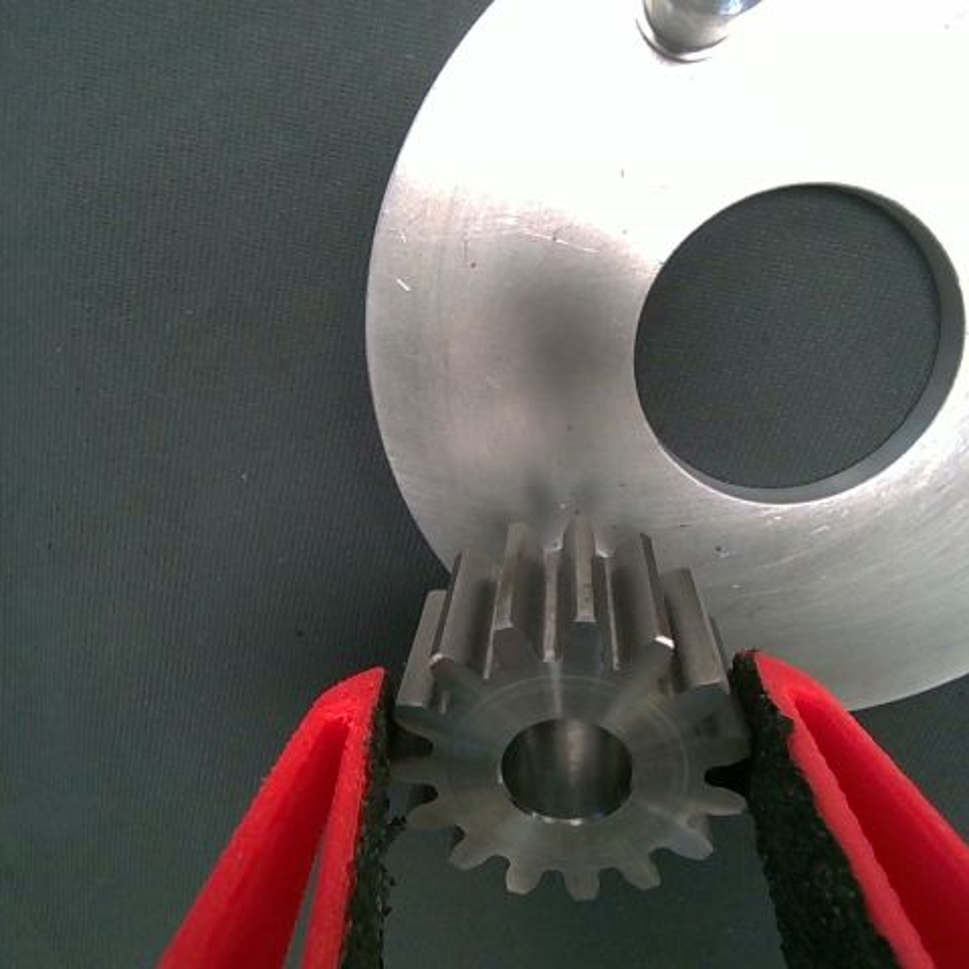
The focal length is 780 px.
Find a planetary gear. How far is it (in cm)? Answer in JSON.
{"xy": [566, 760], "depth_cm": 9.5}
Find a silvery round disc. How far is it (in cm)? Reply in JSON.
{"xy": [505, 326], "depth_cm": 12.3}
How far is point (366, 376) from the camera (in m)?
0.133
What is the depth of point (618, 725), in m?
0.087
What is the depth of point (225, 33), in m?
0.118
